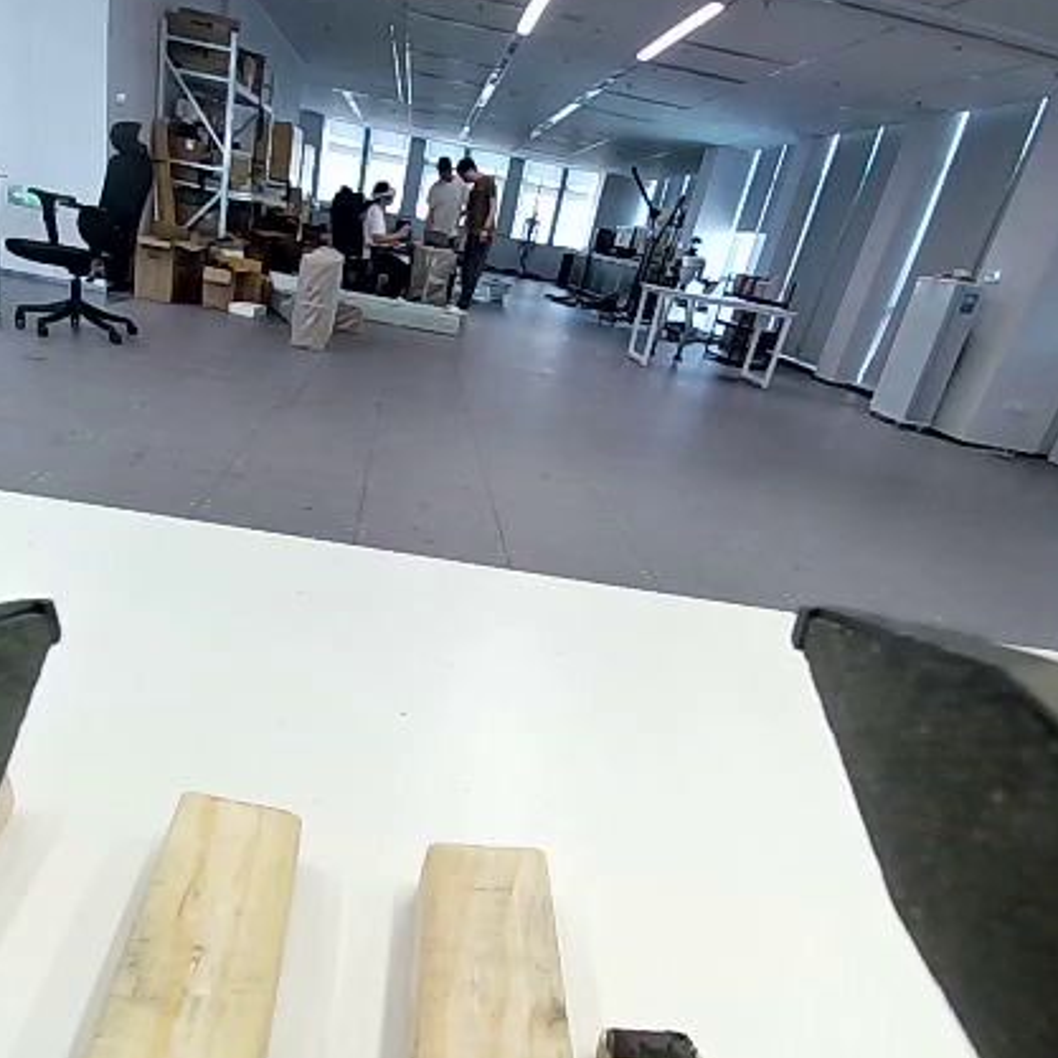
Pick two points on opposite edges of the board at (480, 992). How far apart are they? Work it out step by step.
Physical size ≈ 3.6 cm
Edge pixels: (414, 992), (561, 992)
Apparent size = 561 − 414 = 147 px
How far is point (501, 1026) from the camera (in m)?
0.18
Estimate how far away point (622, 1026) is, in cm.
19.7
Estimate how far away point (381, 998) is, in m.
0.19
